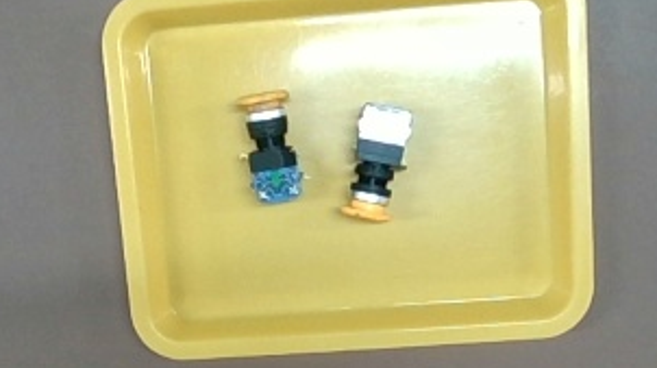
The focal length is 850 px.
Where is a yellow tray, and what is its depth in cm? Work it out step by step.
Position in the image: (464, 262)
Opposite edges: (115, 177), (588, 143)
Size in the image = √((588 − 115)² + (177 − 143)²) = 474 px
Physical size ≈ 33.2 cm
Distance from the camera = focal length × physical size ÷ size in the image = 850 × 33.2 ÷ 474 = 59.5 cm
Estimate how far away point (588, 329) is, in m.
0.620
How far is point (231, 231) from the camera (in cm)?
63.2
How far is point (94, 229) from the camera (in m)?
0.639
